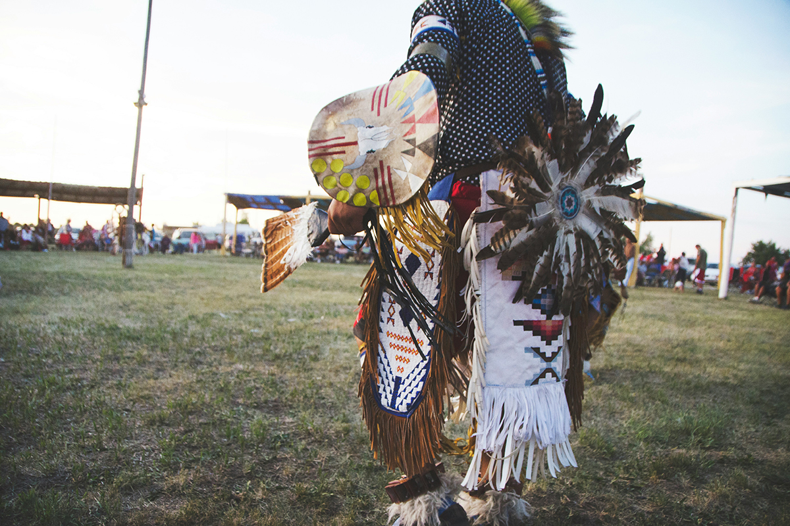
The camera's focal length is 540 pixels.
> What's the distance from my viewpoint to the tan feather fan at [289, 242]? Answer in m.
1.86 meters.
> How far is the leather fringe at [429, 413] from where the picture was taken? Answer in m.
1.55 meters.
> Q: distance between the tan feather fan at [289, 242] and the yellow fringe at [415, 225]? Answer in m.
0.62 meters.
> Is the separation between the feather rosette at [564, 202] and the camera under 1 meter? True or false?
False.
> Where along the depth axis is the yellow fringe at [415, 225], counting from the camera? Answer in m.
1.41 meters.
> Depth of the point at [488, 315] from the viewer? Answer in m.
1.48 meters.
